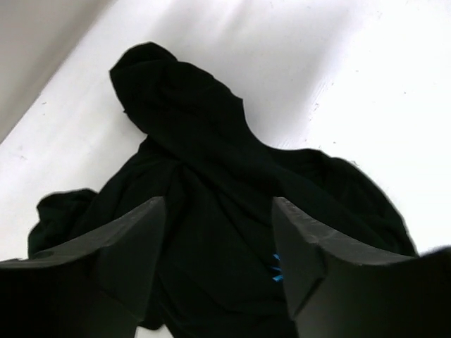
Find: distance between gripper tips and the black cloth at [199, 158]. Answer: 17.2 cm
